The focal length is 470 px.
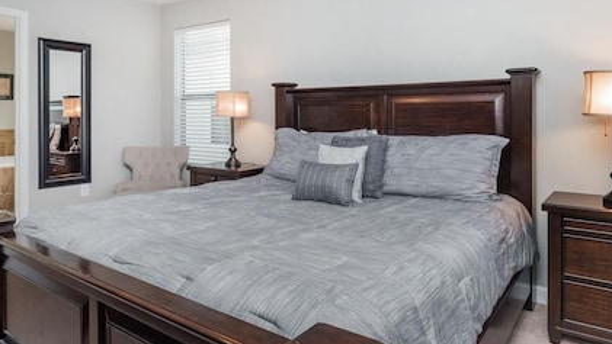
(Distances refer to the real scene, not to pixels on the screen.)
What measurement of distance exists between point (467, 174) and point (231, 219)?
1374mm

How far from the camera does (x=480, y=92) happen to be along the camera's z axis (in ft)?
10.1

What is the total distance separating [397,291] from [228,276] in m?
0.50

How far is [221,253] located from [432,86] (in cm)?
218

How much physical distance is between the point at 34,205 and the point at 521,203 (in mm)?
4205

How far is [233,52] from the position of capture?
4.65m

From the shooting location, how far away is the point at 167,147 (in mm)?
5287

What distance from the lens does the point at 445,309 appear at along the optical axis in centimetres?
147

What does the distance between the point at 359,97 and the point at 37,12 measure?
10.3 ft

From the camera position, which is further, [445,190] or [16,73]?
[16,73]

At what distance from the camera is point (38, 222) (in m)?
2.20

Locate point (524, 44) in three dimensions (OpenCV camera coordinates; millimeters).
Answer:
(1447, -850, 3041)

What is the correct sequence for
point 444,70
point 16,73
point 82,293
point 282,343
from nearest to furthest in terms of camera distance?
point 282,343, point 82,293, point 444,70, point 16,73

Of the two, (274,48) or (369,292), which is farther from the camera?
(274,48)

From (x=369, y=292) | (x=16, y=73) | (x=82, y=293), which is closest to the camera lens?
(x=369, y=292)

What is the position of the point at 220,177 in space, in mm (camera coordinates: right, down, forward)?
(-741, 47, 4074)

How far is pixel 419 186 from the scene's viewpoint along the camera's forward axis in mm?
2762

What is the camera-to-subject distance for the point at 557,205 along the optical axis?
8.10 feet

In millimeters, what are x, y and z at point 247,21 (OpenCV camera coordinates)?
(-562, -1471, 4491)

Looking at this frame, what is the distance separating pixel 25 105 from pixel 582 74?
452 centimetres

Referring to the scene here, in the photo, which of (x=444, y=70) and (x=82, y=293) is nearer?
(x=82, y=293)

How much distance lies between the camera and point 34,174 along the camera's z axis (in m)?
4.45

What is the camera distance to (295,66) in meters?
4.18
